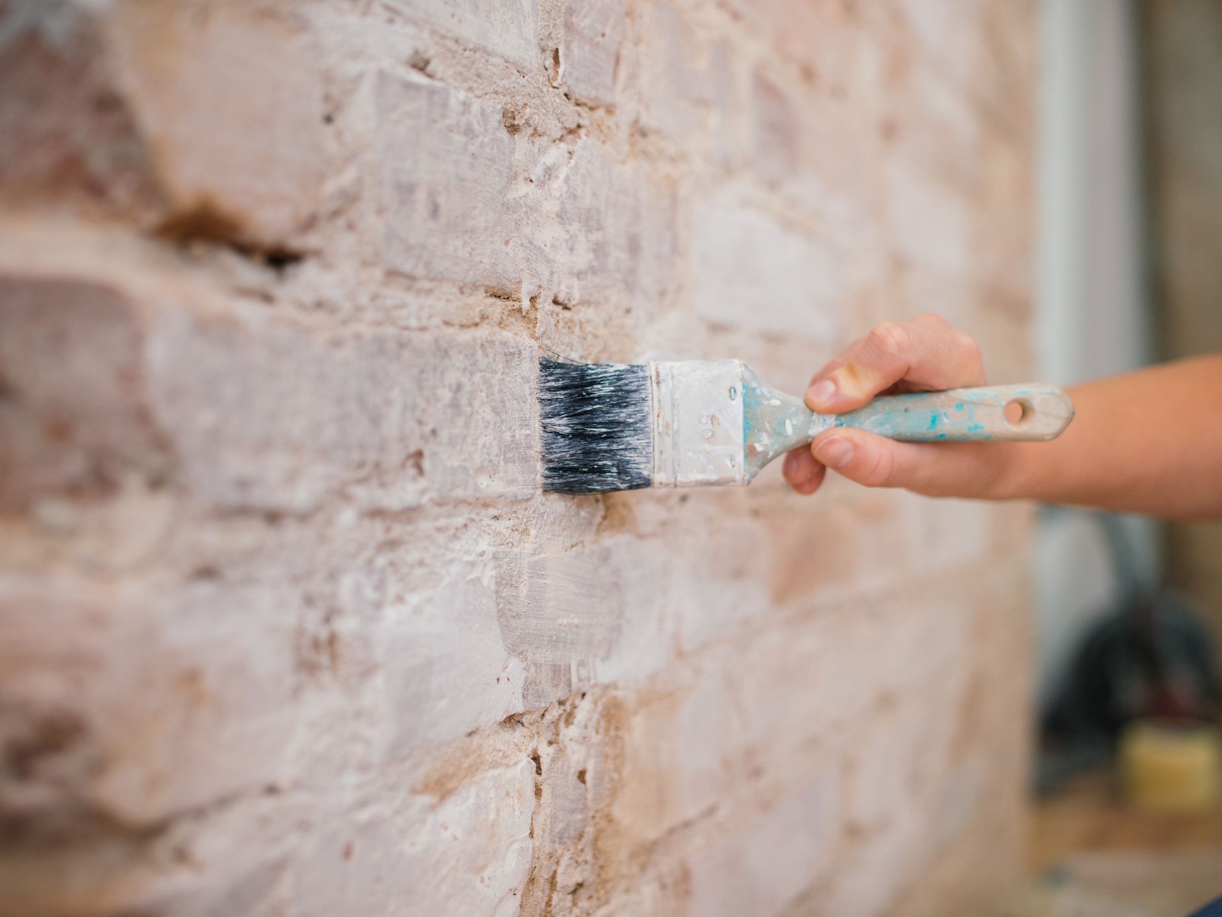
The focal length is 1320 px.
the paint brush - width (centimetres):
4.6
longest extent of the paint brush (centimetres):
20.3
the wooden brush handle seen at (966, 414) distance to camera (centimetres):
51.2
